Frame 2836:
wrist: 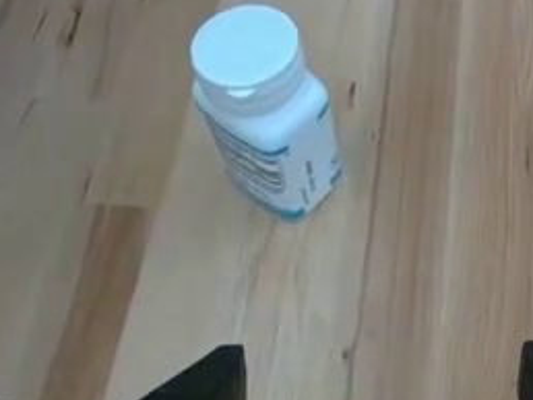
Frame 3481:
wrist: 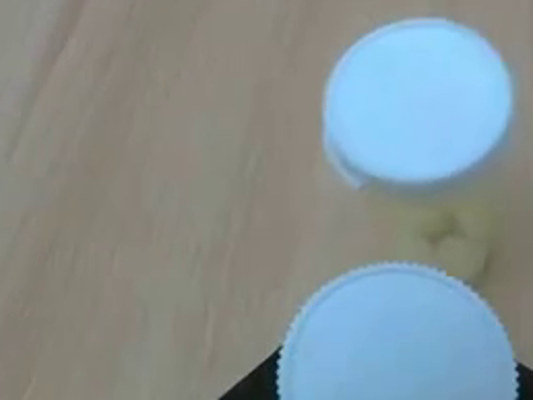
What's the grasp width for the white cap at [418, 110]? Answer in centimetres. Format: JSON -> {"value_cm": 2.6}
